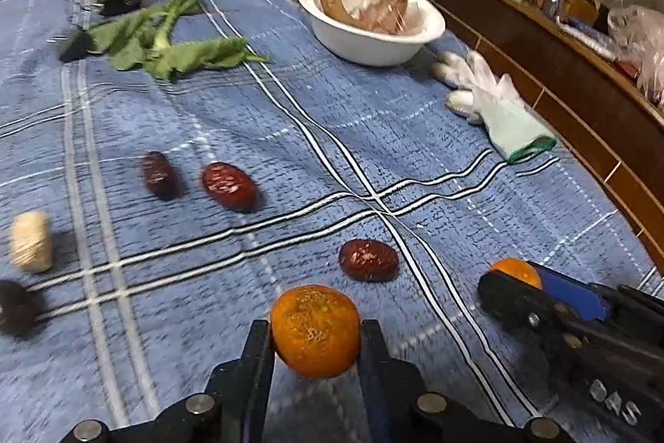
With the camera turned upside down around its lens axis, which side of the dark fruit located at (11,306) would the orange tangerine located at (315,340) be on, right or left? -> Left
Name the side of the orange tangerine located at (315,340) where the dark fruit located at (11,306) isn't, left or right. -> Right
